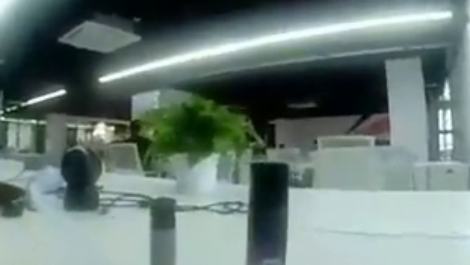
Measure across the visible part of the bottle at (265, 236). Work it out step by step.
Real size ~ 3.1 cm
Endpoints: (246, 236), (286, 237)
Size in pixels = sqrt((286 - 246)**2 + (237 - 236)**2) = 40 px
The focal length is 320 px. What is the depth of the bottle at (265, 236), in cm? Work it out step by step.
Depth = focal length * real size / size in pixels = 320 * 3.1 / 40 = 24.8 cm
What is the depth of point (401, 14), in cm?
308.1
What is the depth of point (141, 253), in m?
0.382
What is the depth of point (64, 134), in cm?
496.0
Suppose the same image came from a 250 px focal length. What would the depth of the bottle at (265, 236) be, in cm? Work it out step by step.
Depth = focal length * real size / size in pixels = 250 * 3.1 / 40 = 19.4 cm
